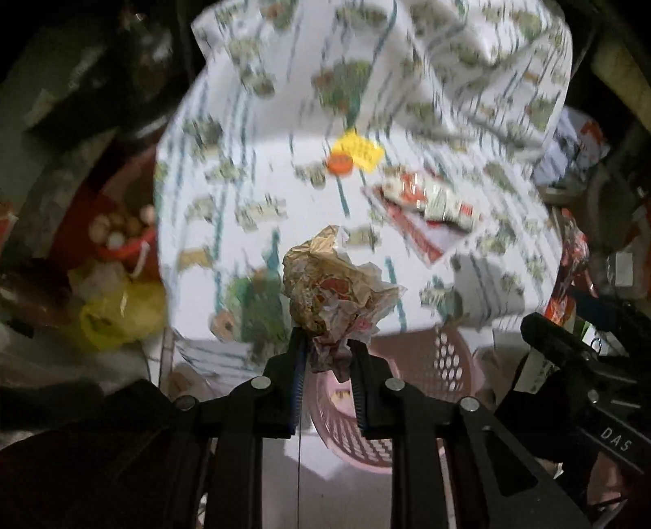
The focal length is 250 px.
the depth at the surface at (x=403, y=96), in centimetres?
24.9 cm.
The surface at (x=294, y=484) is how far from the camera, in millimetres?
386 mm.
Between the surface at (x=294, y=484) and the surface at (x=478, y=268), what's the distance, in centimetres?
53.4 cm.
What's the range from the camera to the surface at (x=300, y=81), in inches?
8.0 in.
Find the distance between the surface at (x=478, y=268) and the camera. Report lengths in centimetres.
23.8 cm.
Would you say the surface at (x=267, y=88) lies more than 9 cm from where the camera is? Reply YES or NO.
YES.
